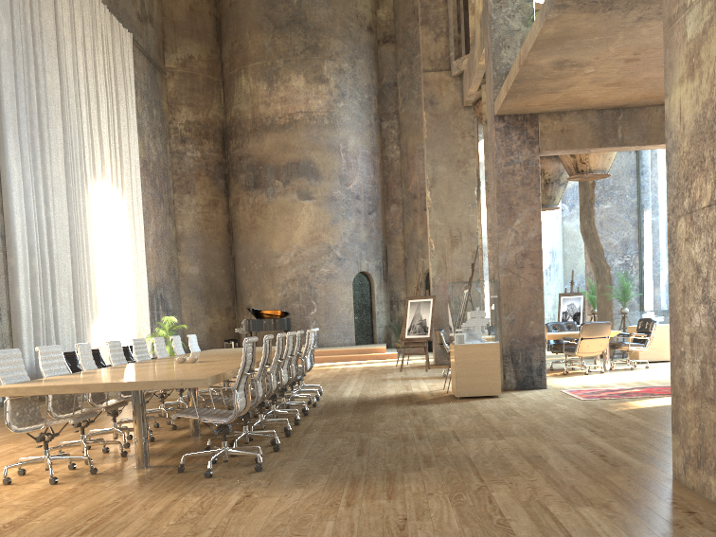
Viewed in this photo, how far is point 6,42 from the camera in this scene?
14.7 meters

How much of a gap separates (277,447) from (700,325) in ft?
12.3

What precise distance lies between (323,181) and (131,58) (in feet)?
21.5

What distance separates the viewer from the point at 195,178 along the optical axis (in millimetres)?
26399

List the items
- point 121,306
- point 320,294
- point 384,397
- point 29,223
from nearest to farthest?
point 384,397
point 29,223
point 121,306
point 320,294

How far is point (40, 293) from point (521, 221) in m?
8.60

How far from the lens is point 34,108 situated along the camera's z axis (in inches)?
609

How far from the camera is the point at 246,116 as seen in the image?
86.4 feet

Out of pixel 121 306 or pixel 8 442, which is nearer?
pixel 8 442

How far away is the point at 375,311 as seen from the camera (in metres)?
26.3

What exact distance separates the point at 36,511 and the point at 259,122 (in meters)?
21.8

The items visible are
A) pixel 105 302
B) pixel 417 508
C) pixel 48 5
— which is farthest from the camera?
pixel 105 302

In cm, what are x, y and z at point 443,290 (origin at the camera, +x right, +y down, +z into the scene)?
(192, 50, 1882)

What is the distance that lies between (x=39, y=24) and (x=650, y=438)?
1390 centimetres

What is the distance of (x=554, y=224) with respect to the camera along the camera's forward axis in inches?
1037

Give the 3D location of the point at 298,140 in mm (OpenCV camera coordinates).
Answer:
(-1777, -3777, 25694)

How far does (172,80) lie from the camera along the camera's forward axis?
86.2 ft

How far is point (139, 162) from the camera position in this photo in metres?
22.6

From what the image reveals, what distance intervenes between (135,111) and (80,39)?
381cm

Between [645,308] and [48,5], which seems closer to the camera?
[48,5]

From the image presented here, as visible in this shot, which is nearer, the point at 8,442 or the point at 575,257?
the point at 8,442

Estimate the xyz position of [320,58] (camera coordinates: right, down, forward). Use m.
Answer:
(-1.12, -6.20, 25.95)

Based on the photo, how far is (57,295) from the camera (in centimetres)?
1576
